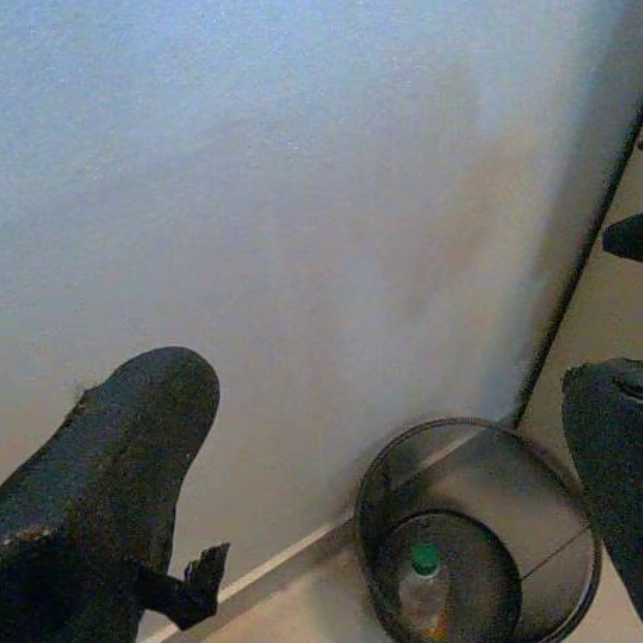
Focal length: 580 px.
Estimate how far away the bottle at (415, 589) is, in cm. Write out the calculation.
Actual span ≈ 6.1 cm
Opposite edges: (398, 588), (447, 592)
Apparent span = √((447 - 398)² + (592 - 588)²) = 49 px
Distance from the camera = focal length × actual span / apparent span = 580 × 6.1 / 49 = 72.2 cm
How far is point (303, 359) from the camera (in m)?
0.467
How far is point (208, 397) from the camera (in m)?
0.101
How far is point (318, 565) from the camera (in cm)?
79.9
